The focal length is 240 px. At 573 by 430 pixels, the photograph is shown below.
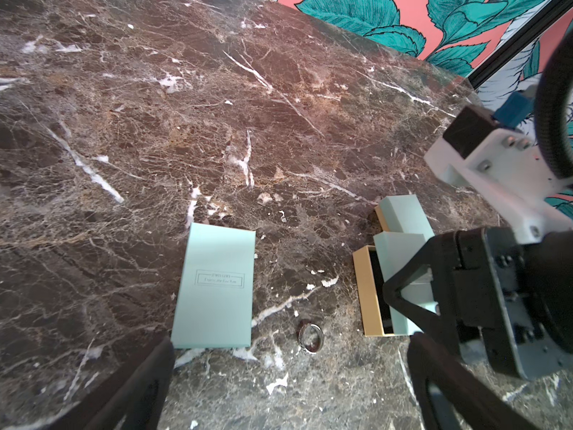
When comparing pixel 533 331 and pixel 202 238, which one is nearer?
pixel 533 331

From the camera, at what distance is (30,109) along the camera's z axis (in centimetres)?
20.0

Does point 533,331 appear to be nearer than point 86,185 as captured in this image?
Yes

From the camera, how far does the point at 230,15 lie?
14.06 inches

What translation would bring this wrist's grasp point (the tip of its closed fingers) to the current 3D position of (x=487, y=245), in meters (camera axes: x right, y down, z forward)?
(0.101, -0.034, 0.025)

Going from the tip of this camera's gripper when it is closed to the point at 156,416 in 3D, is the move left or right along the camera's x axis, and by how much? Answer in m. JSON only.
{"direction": "left", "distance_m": 0.047}

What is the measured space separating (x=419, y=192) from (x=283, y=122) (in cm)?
22.1

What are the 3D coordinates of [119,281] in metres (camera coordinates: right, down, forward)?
(-0.121, 0.045, 0.178)

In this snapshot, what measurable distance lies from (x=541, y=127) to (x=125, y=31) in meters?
0.38

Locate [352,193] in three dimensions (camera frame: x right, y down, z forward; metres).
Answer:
(0.083, -0.026, 0.302)

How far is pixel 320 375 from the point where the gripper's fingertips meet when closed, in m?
0.13

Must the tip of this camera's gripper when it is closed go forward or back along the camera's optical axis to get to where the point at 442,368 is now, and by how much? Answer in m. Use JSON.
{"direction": "back", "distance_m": 0.021}

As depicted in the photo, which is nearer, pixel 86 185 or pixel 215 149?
pixel 86 185

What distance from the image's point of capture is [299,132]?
311mm

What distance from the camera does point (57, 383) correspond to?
0.15 m

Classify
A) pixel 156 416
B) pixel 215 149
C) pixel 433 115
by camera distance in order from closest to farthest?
pixel 156 416 → pixel 215 149 → pixel 433 115

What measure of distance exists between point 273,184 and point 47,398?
216mm

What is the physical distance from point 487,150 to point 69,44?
0.37 metres

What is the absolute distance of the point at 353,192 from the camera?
0.996 feet

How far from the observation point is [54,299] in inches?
6.33

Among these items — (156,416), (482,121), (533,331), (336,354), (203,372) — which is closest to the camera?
(156,416)

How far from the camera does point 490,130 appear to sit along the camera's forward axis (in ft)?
0.47

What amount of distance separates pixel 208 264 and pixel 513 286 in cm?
18.0

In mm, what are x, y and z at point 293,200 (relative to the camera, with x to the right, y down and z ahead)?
(8, -16, 264)

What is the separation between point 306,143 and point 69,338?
0.27m

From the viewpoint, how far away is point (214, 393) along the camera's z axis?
6.81 inches

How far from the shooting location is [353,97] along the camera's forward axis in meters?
0.39
